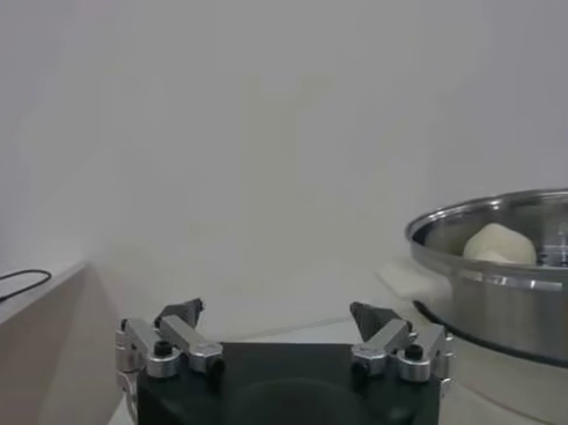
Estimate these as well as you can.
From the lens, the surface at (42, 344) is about 70.0 centimeters away.
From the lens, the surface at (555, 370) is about 28.3 centimeters away.
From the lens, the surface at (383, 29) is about 64.1 centimeters away.
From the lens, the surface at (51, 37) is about 63.0 centimeters away.
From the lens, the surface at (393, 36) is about 64.3 centimeters away.
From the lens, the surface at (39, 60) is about 63.4 centimeters away.
